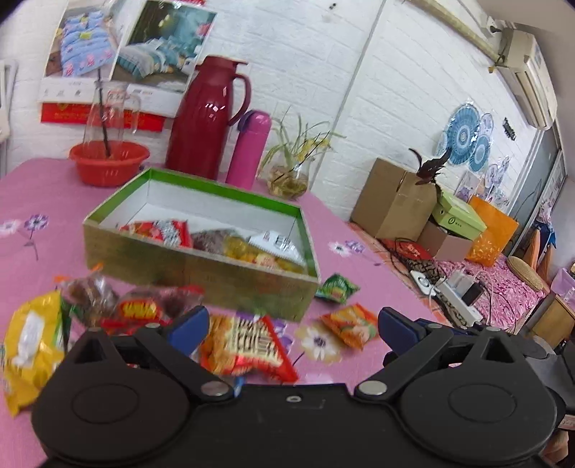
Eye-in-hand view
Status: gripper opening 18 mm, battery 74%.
Taking 20 centimeters as the threshold, is the red basin at <108, 162> beyond it from the camera? Return a boolean.
true
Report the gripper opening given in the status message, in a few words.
18 mm
I'd like the distance from the camera to pixel <205, 167>.
around 55.4 centimeters
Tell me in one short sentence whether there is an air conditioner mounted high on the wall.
Yes, an air conditioner is mounted high on the wall.
Depth estimate for pixel <170, 257>, please.
around 25.2 centimeters
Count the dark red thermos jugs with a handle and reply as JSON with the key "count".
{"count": 1}
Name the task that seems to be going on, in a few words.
Sorting snack packets into a box.
how far away is the plant vase at <288, 180> from the camera in this shot
around 66.0 centimeters
